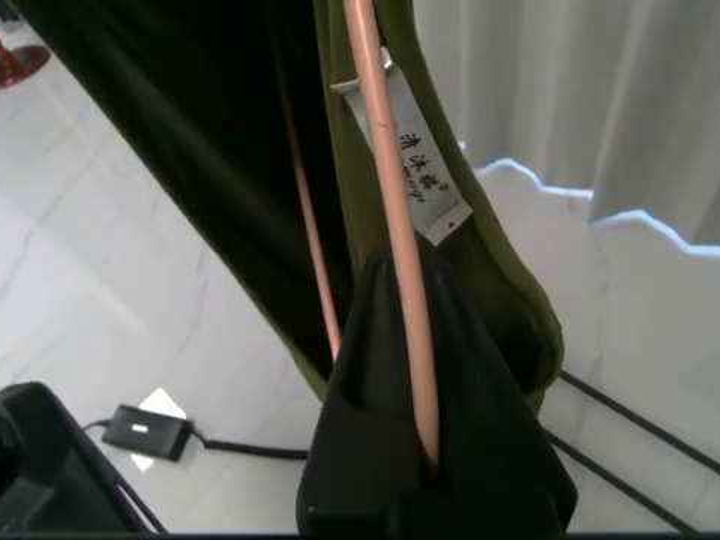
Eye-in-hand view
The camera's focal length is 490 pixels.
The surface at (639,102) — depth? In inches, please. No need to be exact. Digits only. 42
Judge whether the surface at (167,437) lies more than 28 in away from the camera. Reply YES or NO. YES
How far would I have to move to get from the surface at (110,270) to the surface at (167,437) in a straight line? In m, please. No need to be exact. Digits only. 0.66
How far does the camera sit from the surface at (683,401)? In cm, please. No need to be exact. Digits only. 103
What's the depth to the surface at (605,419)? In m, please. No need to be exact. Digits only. 1.04
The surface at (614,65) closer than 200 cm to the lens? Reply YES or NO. YES
